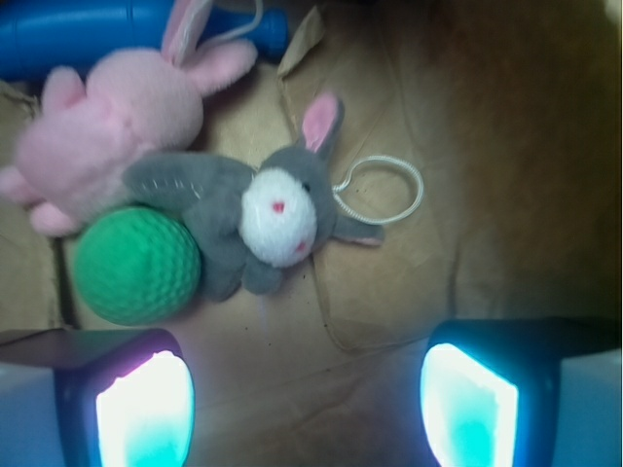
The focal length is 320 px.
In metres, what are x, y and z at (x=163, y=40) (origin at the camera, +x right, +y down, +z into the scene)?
(-0.045, -0.066, 0.104)

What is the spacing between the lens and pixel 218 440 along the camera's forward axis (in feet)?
0.412

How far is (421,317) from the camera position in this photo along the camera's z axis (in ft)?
0.464

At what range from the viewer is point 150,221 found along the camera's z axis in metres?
0.104

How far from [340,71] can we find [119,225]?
4.51 inches

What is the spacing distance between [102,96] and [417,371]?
6.25 inches

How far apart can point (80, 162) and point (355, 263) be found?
4.29 inches

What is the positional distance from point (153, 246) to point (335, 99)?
0.289 feet

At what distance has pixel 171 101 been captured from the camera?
10.6 cm

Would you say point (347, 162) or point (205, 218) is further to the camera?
point (347, 162)

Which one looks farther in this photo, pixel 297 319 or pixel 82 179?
pixel 297 319

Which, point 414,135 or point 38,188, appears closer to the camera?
point 38,188

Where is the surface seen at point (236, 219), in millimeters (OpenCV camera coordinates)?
(-19, -6, 101)

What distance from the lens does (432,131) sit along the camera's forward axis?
0.147 meters

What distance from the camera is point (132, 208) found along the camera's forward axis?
107mm

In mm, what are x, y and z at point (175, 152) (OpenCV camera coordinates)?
(-44, -31, 116)

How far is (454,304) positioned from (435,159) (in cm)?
6.7

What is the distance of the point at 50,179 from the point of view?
97 mm

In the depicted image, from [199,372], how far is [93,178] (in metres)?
0.083

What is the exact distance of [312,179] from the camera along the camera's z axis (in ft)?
0.368

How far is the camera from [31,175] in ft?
0.320
